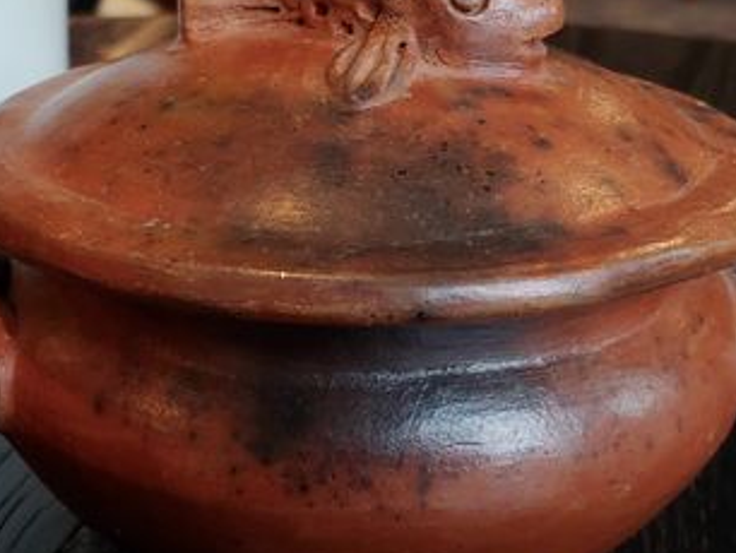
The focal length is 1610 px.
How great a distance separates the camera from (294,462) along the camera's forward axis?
0.45 m

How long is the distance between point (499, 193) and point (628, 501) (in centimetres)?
11

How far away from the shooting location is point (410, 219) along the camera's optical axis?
436mm

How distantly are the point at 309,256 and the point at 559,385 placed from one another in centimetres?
9

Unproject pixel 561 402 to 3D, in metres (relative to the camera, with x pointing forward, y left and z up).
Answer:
(0.46, -0.06, -0.04)

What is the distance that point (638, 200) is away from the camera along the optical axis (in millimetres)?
459

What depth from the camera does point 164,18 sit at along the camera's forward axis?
1.20m

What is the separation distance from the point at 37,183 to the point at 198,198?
5cm

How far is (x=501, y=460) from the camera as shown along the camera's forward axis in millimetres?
453

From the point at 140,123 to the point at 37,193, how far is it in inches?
1.5

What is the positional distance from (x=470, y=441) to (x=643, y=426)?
59mm

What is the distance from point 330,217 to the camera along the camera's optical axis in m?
0.44

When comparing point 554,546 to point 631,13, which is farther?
point 631,13

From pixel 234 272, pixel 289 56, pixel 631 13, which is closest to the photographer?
pixel 234 272

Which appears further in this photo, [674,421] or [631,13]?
[631,13]

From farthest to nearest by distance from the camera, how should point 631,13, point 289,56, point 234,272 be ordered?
1. point 631,13
2. point 289,56
3. point 234,272

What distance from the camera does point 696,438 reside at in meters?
0.50

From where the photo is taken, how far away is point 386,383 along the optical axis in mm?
446

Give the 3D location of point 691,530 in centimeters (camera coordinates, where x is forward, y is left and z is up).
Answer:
(62, -13, -10)

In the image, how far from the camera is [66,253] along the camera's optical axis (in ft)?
1.44

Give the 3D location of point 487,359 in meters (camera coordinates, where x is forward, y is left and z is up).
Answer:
(0.45, -0.03, -0.02)

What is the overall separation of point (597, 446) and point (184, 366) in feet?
0.40
